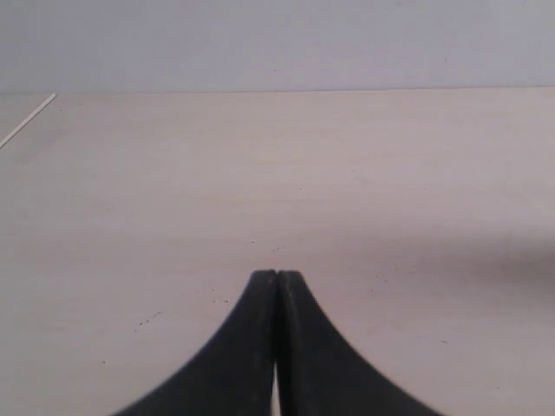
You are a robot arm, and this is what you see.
The surface at x=366, y=217 — depth in inches? Just the number.

16.2

Assess if the surface at x=68, y=220 is at a larger distance from the camera than the surface at x=195, y=321. Write 1 for yes and 0 for no.

1

camera to the surface at x=545, y=290 longer than camera to the surface at x=497, y=164? Write 1 for yes and 0 for no.

0

So which is further, the surface at x=300, y=118 or the surface at x=509, y=184?

surface at x=300, y=118

So how far is the surface at x=509, y=184 from the surface at x=195, y=321 in inches? Just the number.

13.6

